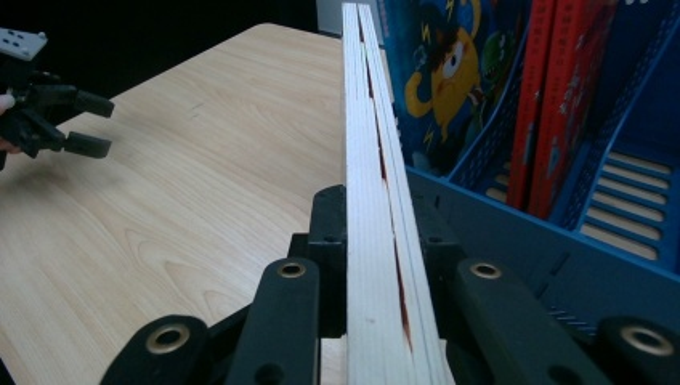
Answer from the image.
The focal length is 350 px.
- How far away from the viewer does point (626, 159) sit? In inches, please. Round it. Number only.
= 14
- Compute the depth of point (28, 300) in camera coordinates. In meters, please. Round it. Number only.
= 0.31
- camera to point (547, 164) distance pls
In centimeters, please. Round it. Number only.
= 25
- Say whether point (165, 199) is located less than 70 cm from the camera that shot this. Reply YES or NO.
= YES.
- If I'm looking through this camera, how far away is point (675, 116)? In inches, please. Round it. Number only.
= 13
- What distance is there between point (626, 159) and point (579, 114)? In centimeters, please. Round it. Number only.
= 12
